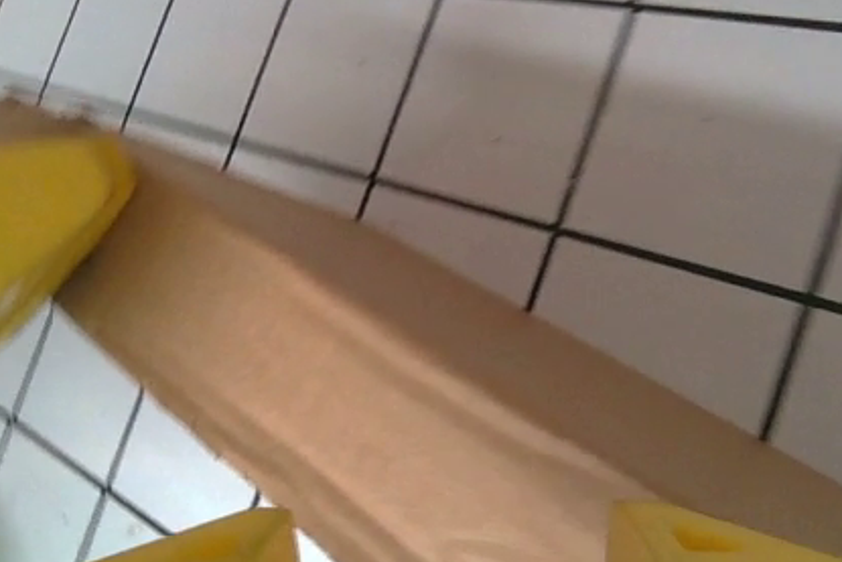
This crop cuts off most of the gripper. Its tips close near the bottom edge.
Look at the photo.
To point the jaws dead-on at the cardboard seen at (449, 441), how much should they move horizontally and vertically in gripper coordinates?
0.1 centimeters right and 3.2 centimeters down
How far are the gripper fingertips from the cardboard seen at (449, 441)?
6.5 centimeters
